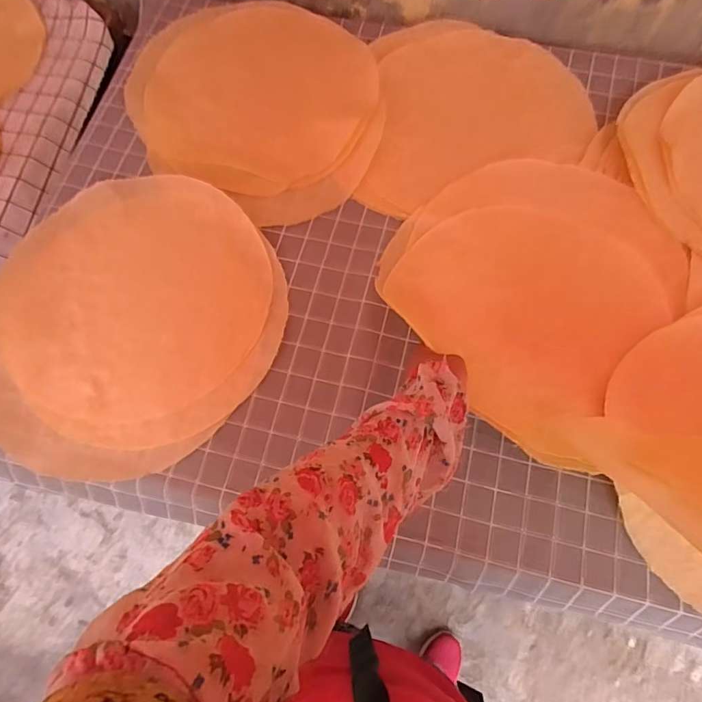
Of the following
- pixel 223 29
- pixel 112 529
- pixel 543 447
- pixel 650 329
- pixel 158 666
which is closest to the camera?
pixel 158 666

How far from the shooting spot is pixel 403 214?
2.163 feet

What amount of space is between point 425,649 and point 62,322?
1059mm

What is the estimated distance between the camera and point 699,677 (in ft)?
3.36

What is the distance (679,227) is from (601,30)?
388 millimetres

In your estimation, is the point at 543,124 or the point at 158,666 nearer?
the point at 158,666

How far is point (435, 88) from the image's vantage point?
2.356 feet

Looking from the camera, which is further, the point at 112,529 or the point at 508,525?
the point at 112,529

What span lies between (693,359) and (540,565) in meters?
0.31

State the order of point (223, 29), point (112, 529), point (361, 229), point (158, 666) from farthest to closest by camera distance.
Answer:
1. point (112, 529)
2. point (223, 29)
3. point (361, 229)
4. point (158, 666)

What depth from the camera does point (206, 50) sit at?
742 mm

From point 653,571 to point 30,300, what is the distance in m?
0.82

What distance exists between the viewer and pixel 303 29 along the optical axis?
772 mm

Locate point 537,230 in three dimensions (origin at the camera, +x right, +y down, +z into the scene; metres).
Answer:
(0.249, -0.160, 0.620)

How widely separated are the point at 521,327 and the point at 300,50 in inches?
21.85

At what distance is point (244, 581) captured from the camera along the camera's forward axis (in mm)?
254

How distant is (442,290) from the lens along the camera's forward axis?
61.1cm

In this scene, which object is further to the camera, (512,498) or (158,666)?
(512,498)

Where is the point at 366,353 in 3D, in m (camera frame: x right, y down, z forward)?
(0.021, 0.004, 0.591)

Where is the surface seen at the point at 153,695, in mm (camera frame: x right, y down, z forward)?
(-80, 139, 181)

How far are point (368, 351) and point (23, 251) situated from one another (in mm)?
499

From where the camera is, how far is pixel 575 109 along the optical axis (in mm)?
698

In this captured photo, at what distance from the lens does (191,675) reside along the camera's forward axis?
0.628 ft
